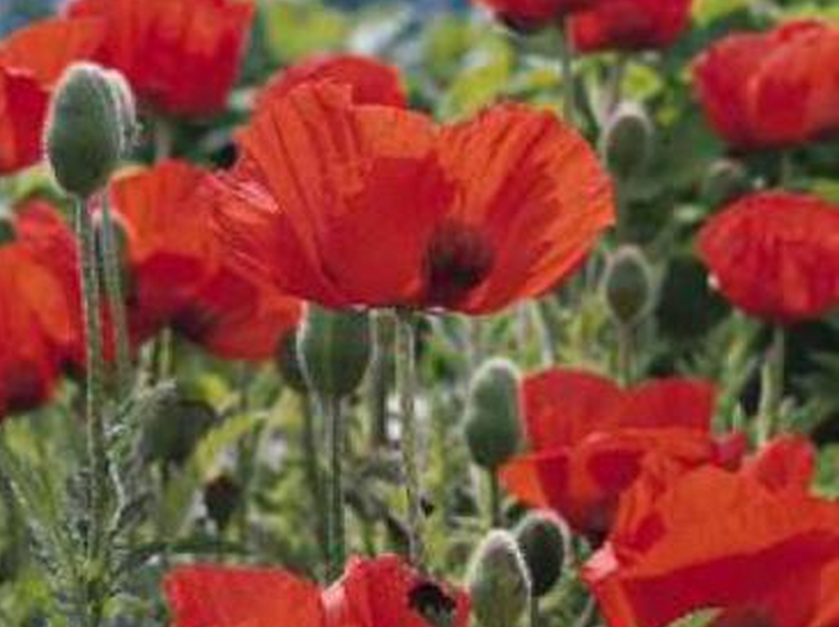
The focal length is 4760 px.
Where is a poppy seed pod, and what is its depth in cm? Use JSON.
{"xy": [88, 127], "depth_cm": 142.9}
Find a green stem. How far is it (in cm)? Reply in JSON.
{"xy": [93, 368], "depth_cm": 141.5}
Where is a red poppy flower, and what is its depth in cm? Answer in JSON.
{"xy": [408, 203], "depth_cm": 135.3}
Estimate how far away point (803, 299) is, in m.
1.769
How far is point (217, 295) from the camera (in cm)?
178.0
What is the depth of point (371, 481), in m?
1.846
